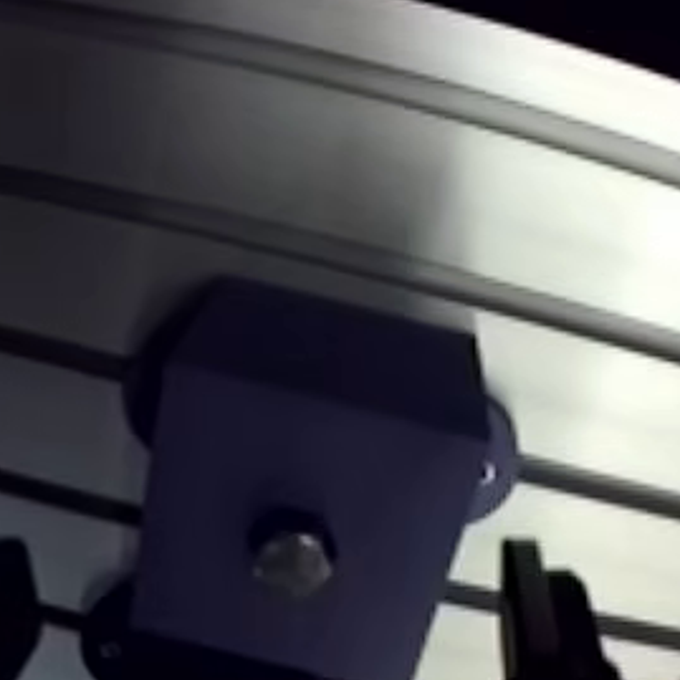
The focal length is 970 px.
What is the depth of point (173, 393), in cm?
20.9
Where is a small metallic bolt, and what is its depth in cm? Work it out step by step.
Position in the image: (294, 562)
Edge pixels: (267, 538), (318, 588)
Size in pixels = √((318 - 267)² + (588 - 538)²) = 71 px
Actual size ≈ 1.7 cm
Distance from the camera = focal length · actual size / size in pixels = 970 · 1.7 / 71 = 23.2 cm
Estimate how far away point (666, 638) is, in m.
0.331
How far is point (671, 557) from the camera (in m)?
0.311
